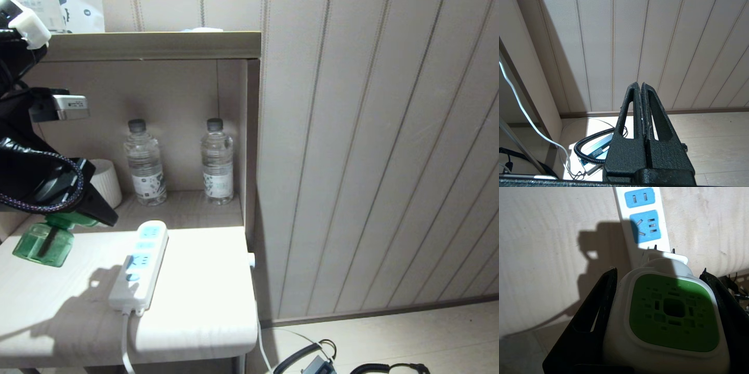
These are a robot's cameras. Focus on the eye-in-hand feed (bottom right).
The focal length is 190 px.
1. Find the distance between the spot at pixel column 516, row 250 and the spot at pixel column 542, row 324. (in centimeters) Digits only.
10.4
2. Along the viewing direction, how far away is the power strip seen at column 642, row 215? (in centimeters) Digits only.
22.3
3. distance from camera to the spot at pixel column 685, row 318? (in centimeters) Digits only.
7.9
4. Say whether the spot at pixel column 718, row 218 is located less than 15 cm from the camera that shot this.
no
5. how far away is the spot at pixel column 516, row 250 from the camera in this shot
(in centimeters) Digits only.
25.4
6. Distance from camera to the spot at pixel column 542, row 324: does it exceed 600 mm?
no
